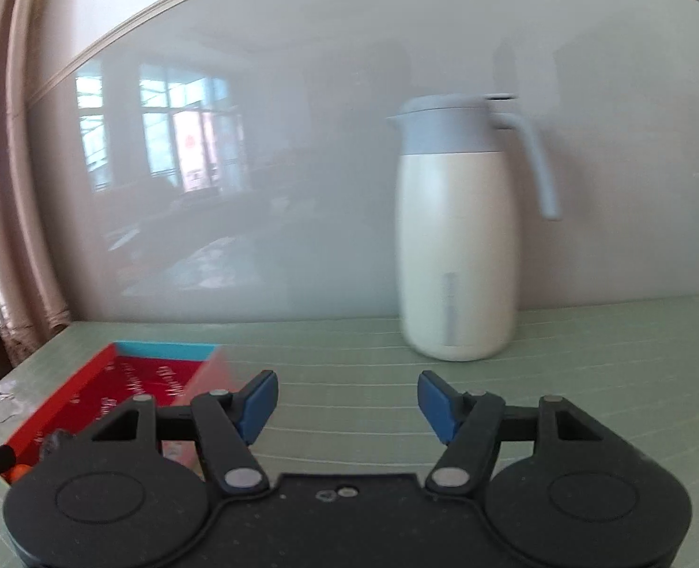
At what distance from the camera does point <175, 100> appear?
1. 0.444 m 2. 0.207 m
1
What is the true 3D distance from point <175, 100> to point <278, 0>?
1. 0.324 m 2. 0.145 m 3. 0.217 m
3
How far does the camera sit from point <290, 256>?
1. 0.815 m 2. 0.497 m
2
